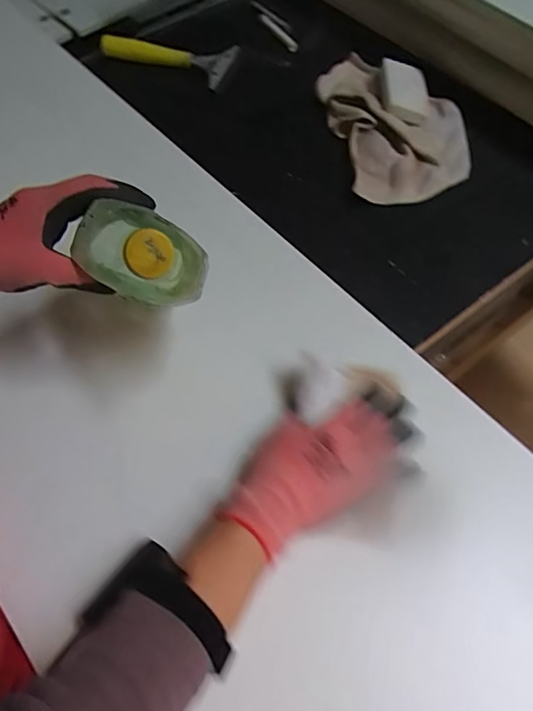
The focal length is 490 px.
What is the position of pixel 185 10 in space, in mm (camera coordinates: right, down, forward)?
(-248, -1062, 1511)

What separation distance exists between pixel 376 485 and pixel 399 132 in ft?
1.630

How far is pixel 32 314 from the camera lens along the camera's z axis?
0.530 meters

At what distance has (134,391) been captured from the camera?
51.5 centimetres

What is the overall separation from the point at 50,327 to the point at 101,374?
0.077 metres

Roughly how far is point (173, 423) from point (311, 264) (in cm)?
23.3

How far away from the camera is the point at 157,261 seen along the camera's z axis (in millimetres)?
301

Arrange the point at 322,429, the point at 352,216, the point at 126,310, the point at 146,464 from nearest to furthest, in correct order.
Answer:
the point at 322,429 < the point at 146,464 < the point at 126,310 < the point at 352,216

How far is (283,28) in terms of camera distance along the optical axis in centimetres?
79.3

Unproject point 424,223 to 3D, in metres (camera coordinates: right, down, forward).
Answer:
(0.203, -0.169, 0.631)

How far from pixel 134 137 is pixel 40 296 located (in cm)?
28.3

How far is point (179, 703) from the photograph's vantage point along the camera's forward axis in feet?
0.921

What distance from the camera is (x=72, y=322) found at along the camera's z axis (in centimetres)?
53.4

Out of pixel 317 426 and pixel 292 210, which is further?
pixel 292 210

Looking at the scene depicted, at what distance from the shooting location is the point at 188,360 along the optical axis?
52.4 centimetres

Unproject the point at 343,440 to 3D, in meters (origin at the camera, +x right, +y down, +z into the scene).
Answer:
(0.066, 0.073, 0.423)

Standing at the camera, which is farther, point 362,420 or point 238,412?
point 238,412

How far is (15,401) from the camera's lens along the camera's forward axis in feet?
1.654

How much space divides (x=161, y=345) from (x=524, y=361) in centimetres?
108.9

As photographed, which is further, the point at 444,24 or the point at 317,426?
the point at 444,24

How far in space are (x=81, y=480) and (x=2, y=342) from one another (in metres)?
0.174

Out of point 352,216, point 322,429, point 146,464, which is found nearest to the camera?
point 322,429

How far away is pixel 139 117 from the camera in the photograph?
681mm
